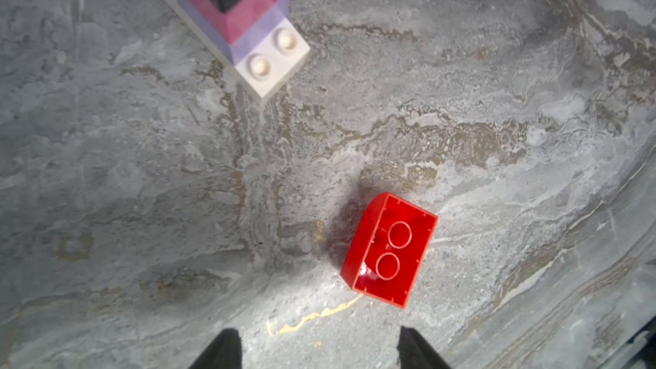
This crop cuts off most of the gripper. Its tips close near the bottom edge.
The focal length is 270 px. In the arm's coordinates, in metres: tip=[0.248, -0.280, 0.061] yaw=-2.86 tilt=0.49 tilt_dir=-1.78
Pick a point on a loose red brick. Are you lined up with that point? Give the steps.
Loose red brick: pixel (389, 250)
Going straight down, the gripper lands at: (297, 289)
Gap right in the image: about 0.044 m
Gap up in the image: about 0.022 m
Image right, in the arm's axes = (cos(yaw), sin(yaw)) = (cos(-2.86), sin(-2.86)) = (-0.961, -0.278)
Image up, in the arm's axes = (-sin(yaw), cos(yaw)) = (0.278, -0.961)
Move = gap right * image right + gap up * image up = 0.044 * (-0.961, -0.278) + 0.022 * (0.278, -0.961) = (-0.036, -0.033) m
New position = tip + move = (0.248, -0.280) + (-0.036, -0.033) = (0.212, -0.313) m
Length of the move = sqrt((-0.036)^2 + (-0.033)^2) = 0.049 m
Lined up (within 0.02 m)? 0.049 >= 0.02, so no
